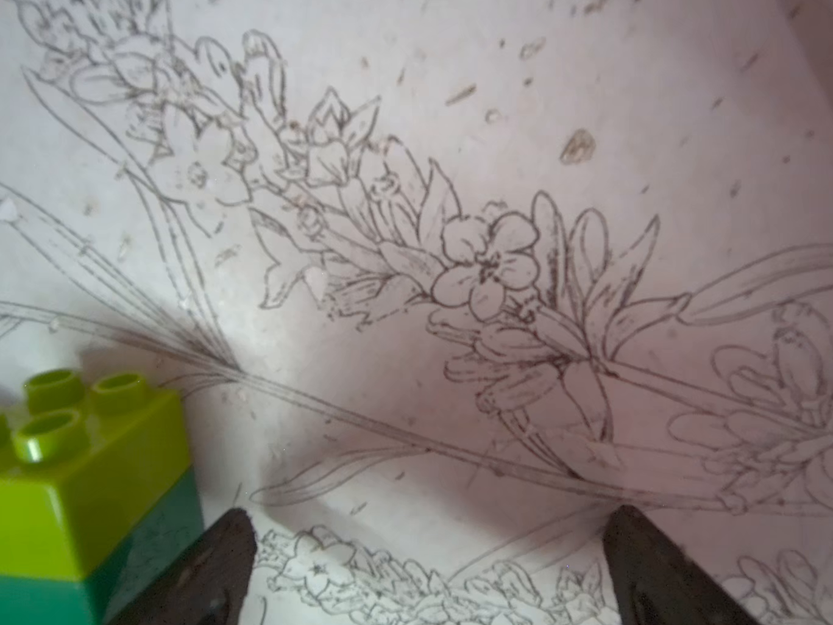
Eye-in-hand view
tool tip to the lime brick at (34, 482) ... 3 inches.
